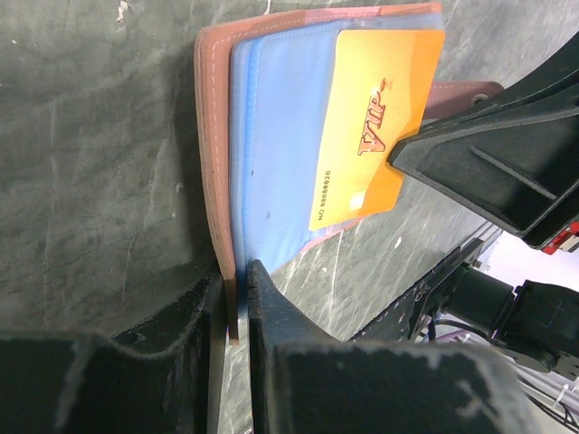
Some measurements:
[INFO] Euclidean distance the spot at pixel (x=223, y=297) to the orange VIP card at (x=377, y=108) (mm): 99
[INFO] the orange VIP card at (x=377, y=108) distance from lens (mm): 166
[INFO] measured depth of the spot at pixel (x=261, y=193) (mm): 134
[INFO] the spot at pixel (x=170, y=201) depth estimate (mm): 119
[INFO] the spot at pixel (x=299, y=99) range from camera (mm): 130
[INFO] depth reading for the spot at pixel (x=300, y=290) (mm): 213
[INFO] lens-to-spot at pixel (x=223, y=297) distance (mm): 132
